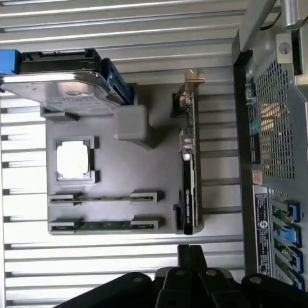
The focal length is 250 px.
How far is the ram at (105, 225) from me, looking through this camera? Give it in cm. 34.4 cm.
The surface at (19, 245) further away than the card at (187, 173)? Yep.
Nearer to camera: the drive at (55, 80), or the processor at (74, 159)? The drive.
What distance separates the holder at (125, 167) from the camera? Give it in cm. 35.5 cm.
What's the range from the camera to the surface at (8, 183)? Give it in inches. 15.0 in.
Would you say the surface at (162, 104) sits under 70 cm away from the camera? Yep.
